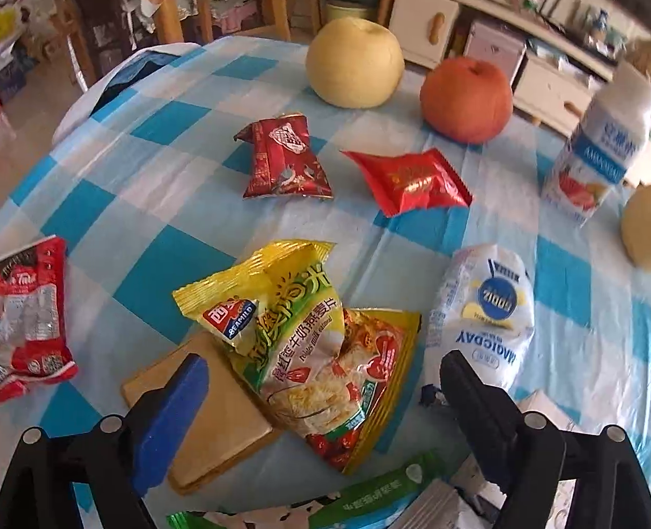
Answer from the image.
Depth of point (300,50) from the viewer?
[A] 43.9 centimeters
[B] 31.3 centimeters
[B]

How far is point (387,462) from where the picture was taken?
[A] 12.0 centimeters
[B] 7.2 centimeters
[C] 4.4 centimeters
[D] 2.6 centimeters
[A]

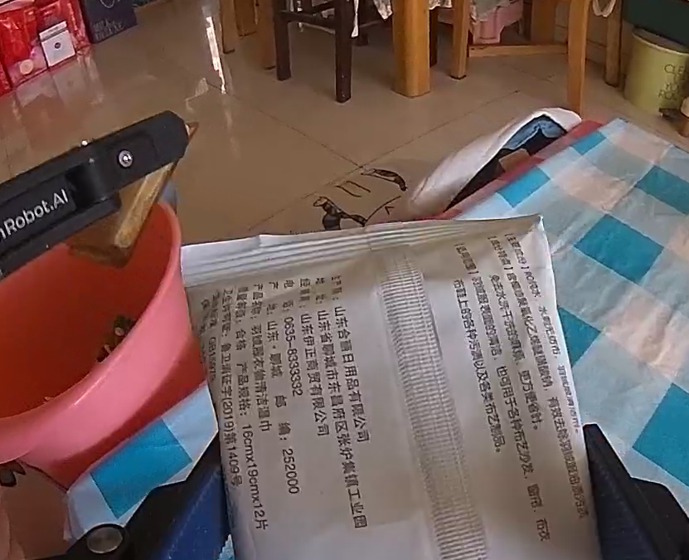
Depth of point (308,367) from the viewer?
[A] 2.4 centimeters
[B] 10.4 centimeters
[C] 5.0 centimeters
[B]

How far is point (284,85) from where the picture was taken?
[A] 259.1 centimeters
[B] 161.9 centimeters
[B]

